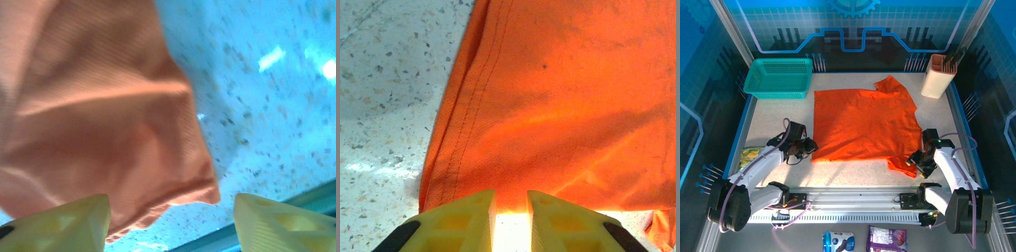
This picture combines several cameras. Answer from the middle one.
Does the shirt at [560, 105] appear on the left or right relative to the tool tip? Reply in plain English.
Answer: The shirt at [560, 105] is positioned to the gripper's right.
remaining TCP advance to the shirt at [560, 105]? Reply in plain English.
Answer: Only counting the approach direction, the shirt at [560, 105] is forward of the fingertip plane by 0.091 m.
